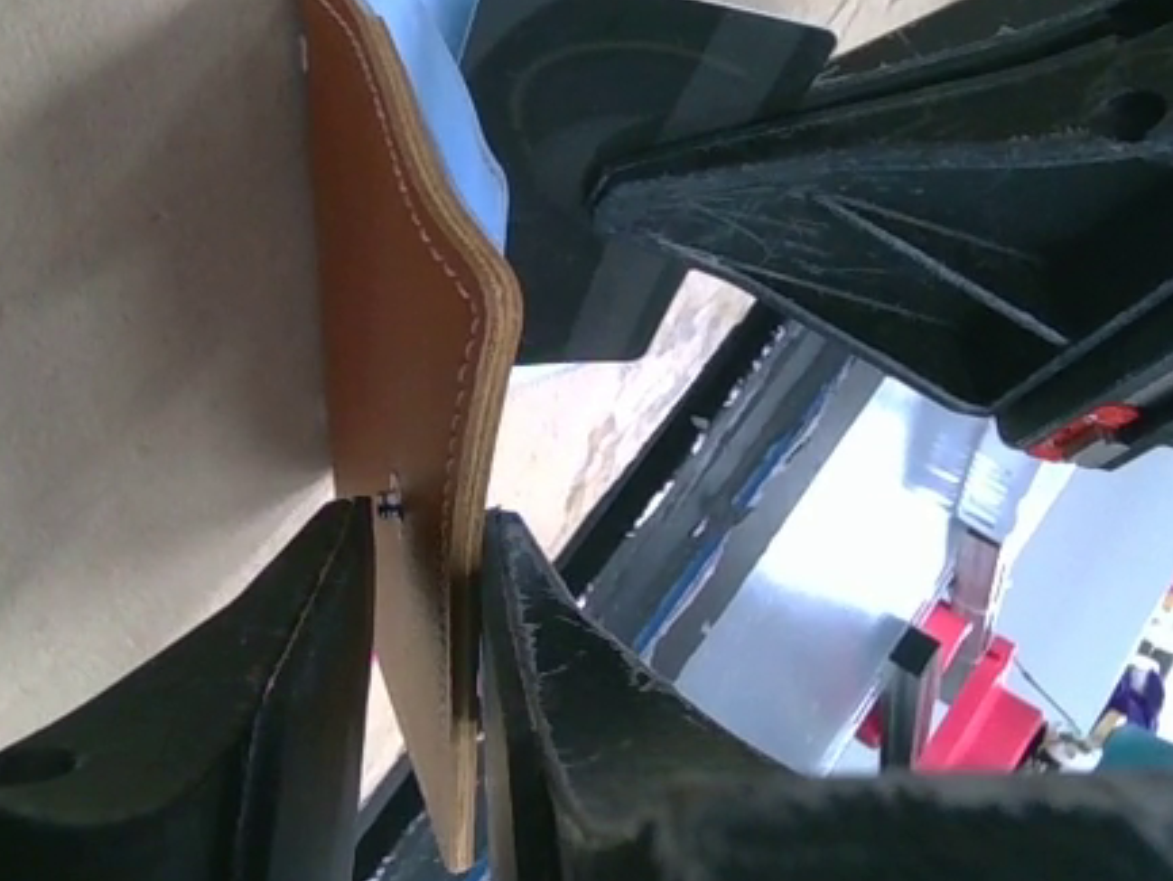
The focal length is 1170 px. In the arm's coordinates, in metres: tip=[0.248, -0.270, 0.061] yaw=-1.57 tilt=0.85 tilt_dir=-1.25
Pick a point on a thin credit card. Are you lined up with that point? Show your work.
Thin credit card: at (613, 66)
Going straight down, the gripper lands at: (170, 357)
Offset right in the picture ≈ 0.064 m
Offset up in the picture ≈ 0.038 m
Picture right, in the arm's axes = (cos(yaw), sin(yaw)) = (cos(-1.57), sin(-1.57)) = (0.001, -1.000)
Picture up, in the arm's axes = (-sin(yaw), cos(yaw)) = (1.000, 0.001)
Move = offset right * picture right + offset up * picture up = 0.064 * (0.001, -1.000) + 0.038 * (1.000, 0.001) = (0.038, -0.064) m
Goal = tip + move = (0.248, -0.270) + (0.038, -0.064) = (0.286, -0.334) m
Distance to move = sqrt(0.038^2 + (-0.064)^2) = 0.074 m
Lined up (within 0.02 m)? 0.074 >= 0.02, so no
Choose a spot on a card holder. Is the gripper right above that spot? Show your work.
Card holder: at (421, 296)
Going straight down, the gripper lands at: (170, 357)
Offset right in the picture ≈ 0.001 m
Offset up in the picture ≈ 0.035 m
Picture right, in the arm's axes = (cos(yaw), sin(yaw)) = (cos(-1.57), sin(-1.57)) = (0.001, -1.000)
Picture up, in the arm's axes = (-sin(yaw), cos(yaw)) = (1.000, 0.001)
Move = offset right * picture right + offset up * picture up = 0.001 * (0.001, -1.000) + 0.035 * (1.000, 0.001) = (0.035, -0.001) m
Goal = tip + move = (0.248, -0.270) + (0.035, -0.001) = (0.283, -0.271) m
Distance to move = sqrt(0.035^2 + (-0.001)^2) = 0.035 m
Lined up (within 0.02 m)? 0.035 >= 0.02, so no
